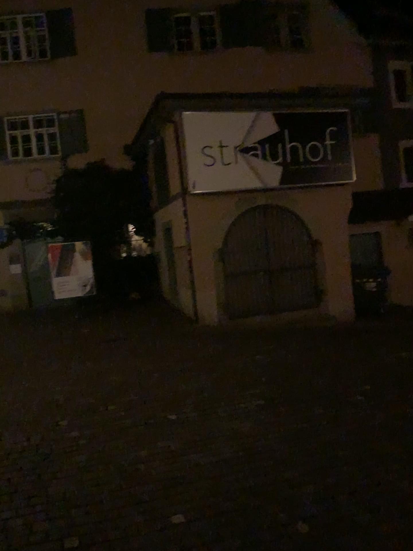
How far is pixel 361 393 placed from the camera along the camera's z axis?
490cm

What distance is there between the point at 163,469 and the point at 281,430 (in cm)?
117

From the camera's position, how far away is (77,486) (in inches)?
122

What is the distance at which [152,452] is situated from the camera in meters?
3.62

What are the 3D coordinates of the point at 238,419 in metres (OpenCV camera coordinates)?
(0.31, 1.40, 4.26)

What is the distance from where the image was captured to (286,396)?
4895mm

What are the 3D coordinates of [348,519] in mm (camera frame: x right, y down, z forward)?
(828, 1443, 2646)

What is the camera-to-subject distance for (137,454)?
3586 mm

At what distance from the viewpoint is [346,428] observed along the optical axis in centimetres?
400

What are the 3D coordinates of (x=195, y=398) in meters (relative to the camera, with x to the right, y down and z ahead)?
(-0.10, 1.38, 4.89)

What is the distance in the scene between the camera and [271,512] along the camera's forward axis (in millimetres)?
2736

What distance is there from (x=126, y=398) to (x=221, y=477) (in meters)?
2.01

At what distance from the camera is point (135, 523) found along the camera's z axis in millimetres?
2674

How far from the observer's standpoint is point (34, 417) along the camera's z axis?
442cm
